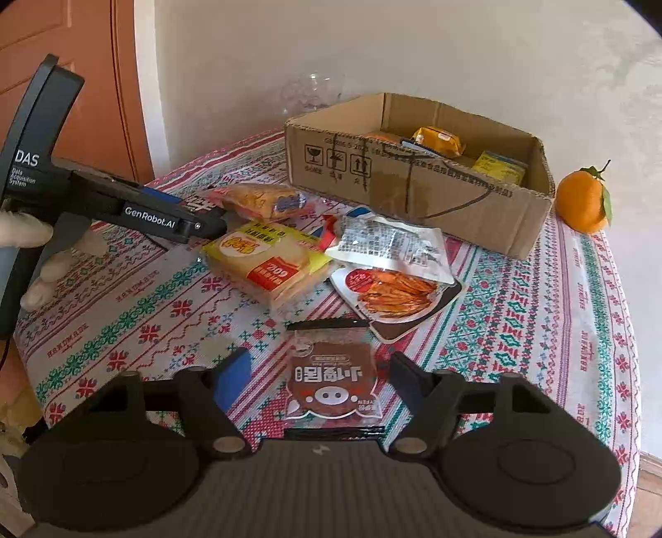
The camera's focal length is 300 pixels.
Estimate the distance between the camera and the fried-snack packet at (x=397, y=294). Tell me briefly.
Answer:
Around 7.9 inches.
What's the camera's distance to the surface at (x=336, y=188)? Tell me briefly.
Answer:
11.2 inches.
Compute the depth of the surface at (x=461, y=169) in camera coordinates. Tell me briefly.
Answer:
8.1 inches, roughly.
which is deeper the surface at (x=527, y=119) or the silver packet at (x=389, y=244)
Answer in a sentence.
Answer:
It would be the surface at (x=527, y=119).
Range to the surface at (x=350, y=143)? Tell me briefly.
Answer:
Somewhere near 9.6 inches.
Of the surface at (x=297, y=77) and the surface at (x=252, y=242), which is a longer way from the camera? Answer in a sentence.
Answer:
That's the surface at (x=297, y=77).
